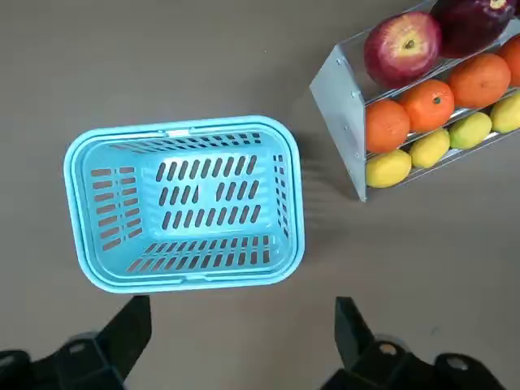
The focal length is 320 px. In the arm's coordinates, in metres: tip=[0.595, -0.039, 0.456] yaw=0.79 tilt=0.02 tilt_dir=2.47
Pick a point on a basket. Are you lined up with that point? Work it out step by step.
Basket: at (182, 280)
Going straight down, the gripper lands at: (261, 200)
Gap right in the picture ≈ -0.110 m
Gap up in the picture ≈ -0.096 m
Picture right, in the arm's axes = (cos(yaw), sin(yaw)) = (cos(0.79), sin(0.79)) = (0.704, 0.710)
Picture up, in the arm's axes = (-sin(yaw), cos(yaw)) = (-0.710, 0.704)
Move = gap right × picture right + gap up × picture up = -0.110 × (0.704, 0.710) + (-0.096) × (-0.710, 0.704) = (-0.009, -0.146) m
New position = tip + move = (0.595, -0.039) + (-0.009, -0.146) = (0.586, -0.185) m
Distance to move = √((-0.009)² + (-0.146)²) = 0.146 m
Lined up (within 0.02 m)? 0.146 ≥ 0.02, so no
